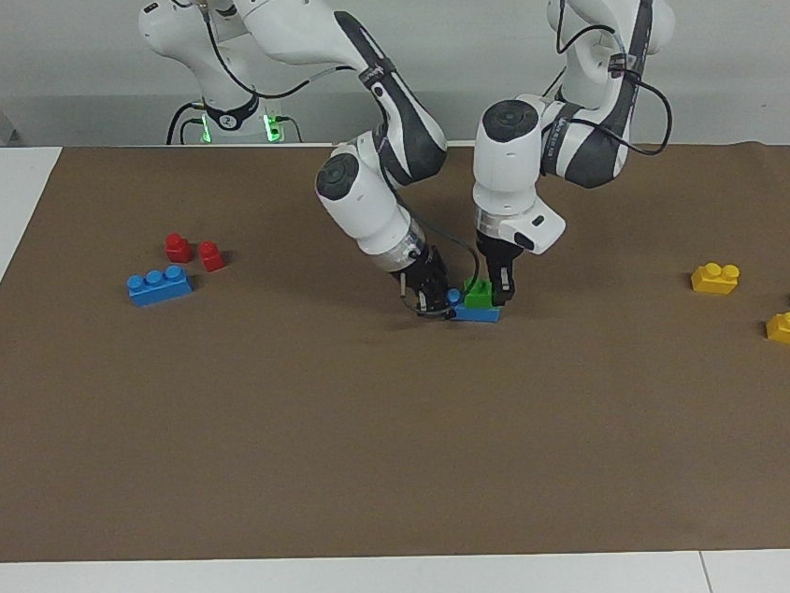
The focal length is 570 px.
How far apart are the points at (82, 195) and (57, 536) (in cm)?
63.9
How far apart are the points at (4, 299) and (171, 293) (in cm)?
29.0
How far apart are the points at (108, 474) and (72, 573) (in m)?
0.128
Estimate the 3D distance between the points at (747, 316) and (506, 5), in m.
1.116
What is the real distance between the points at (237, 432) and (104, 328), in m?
0.310
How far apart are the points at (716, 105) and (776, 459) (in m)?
1.519
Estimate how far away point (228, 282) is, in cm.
103.2
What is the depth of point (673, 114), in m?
2.063
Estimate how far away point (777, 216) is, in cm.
114.7
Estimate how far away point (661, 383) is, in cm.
92.8
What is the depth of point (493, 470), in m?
0.851
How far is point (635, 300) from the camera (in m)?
1.020
